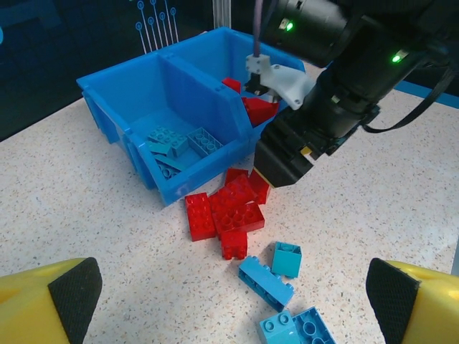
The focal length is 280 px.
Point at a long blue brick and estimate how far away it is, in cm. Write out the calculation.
Position in the image: (267, 283)
Endpoints: (242, 262), (288, 301)
Apparent size = √((288 - 242)² + (301 - 262)²) = 60 px
True size ≈ 6.3 cm
Depth = focal length × true size / apparent size = 280 × 6.3 / 60 = 29.4 cm
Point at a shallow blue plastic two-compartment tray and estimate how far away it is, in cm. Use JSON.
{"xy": [171, 89], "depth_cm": 51.5}
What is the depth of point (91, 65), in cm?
58.9
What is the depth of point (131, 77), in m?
0.480
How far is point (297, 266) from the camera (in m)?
0.324
